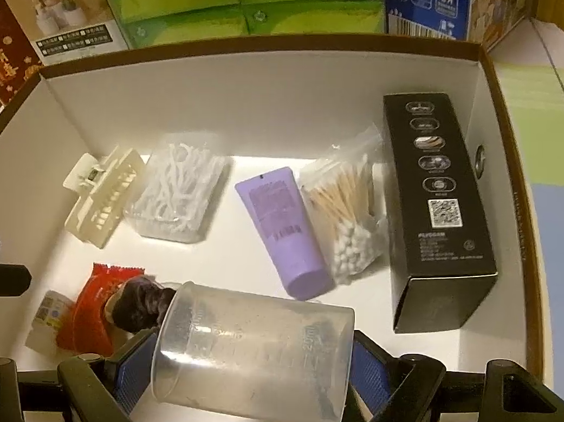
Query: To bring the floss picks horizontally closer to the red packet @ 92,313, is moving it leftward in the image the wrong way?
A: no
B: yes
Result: A
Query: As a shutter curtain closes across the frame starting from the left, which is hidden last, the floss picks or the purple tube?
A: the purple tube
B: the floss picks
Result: A
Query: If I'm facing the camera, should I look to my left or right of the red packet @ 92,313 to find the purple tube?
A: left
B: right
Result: A
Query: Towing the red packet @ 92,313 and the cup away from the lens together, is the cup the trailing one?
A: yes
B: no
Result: A
